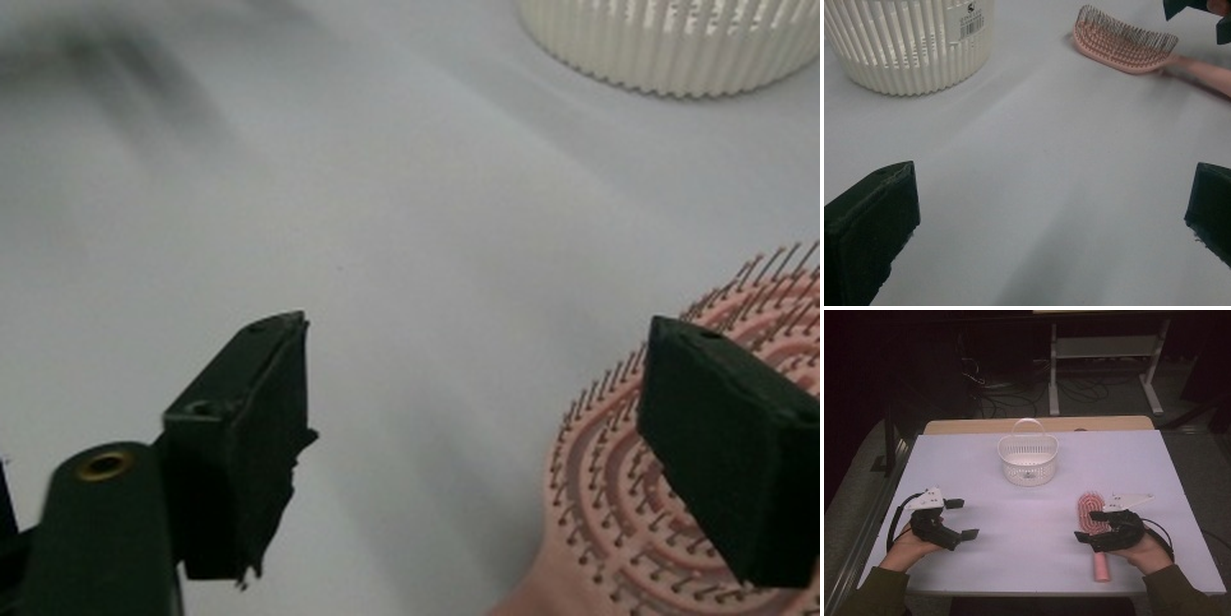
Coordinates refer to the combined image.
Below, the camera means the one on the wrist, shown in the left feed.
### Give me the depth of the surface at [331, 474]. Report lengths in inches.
The estimated depth of the surface at [331, 474] from the camera is 6.6 in.

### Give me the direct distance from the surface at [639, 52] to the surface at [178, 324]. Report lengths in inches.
The estimated distance from the surface at [178, 324] to the surface at [639, 52] is 8.4 in.

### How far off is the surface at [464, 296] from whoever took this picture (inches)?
The surface at [464, 296] appears at a camera distance of 7.7 in.

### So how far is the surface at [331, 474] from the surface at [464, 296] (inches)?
The surface at [331, 474] and the surface at [464, 296] are 2.9 in apart.

